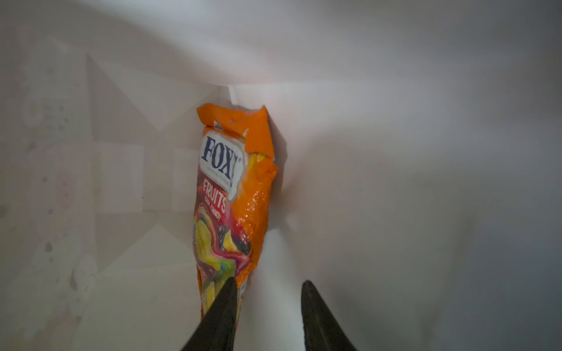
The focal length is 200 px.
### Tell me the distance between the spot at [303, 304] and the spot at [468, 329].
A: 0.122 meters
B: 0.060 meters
B

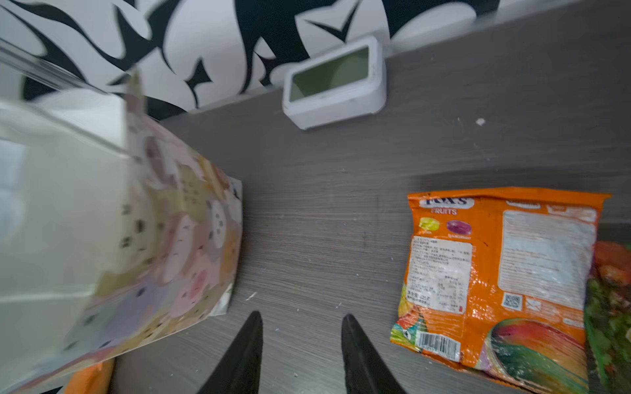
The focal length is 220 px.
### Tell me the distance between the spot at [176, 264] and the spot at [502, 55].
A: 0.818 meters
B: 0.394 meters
B

